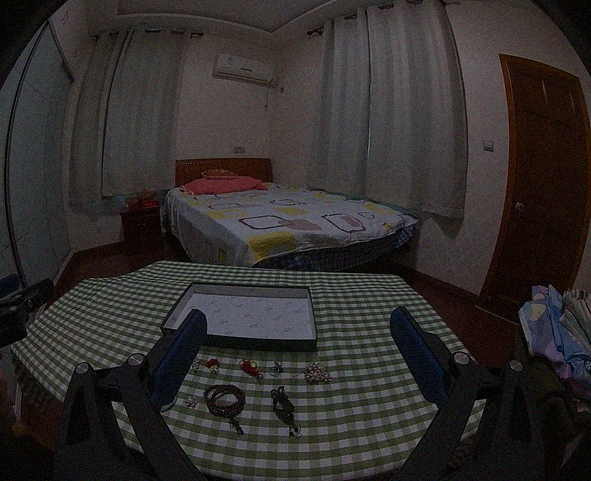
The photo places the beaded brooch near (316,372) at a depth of 0.4 m.
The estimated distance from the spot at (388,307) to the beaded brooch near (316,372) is 0.3 m.
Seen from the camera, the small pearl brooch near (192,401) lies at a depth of 0.3 m.
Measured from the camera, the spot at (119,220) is 2.0 m away.
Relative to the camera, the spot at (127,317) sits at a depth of 0.4 m.
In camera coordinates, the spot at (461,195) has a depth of 1.4 m.
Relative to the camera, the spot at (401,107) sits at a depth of 1.5 m.
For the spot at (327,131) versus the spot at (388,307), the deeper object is the spot at (327,131).
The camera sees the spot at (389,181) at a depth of 1.8 m.
